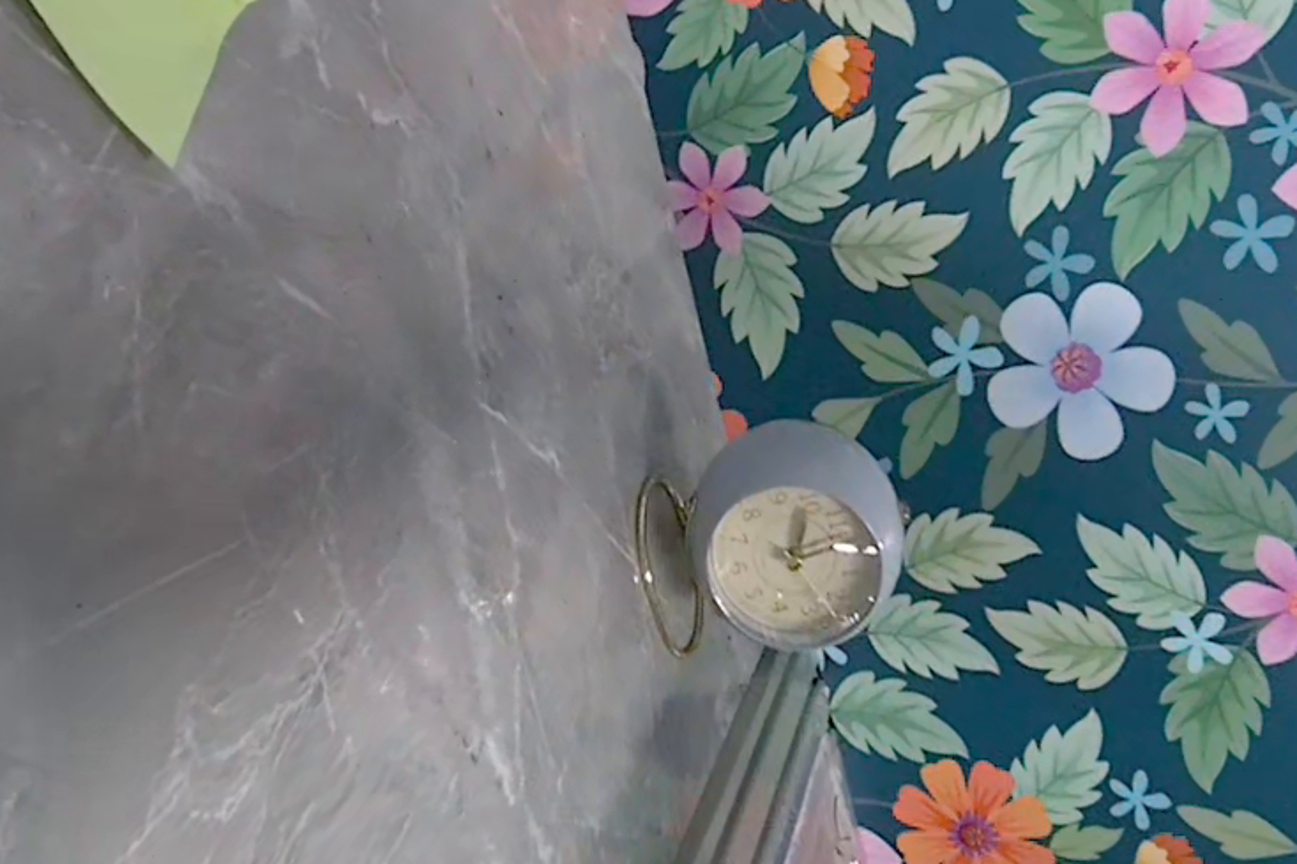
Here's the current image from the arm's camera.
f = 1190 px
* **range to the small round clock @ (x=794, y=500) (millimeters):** 473
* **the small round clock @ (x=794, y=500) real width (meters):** 0.082
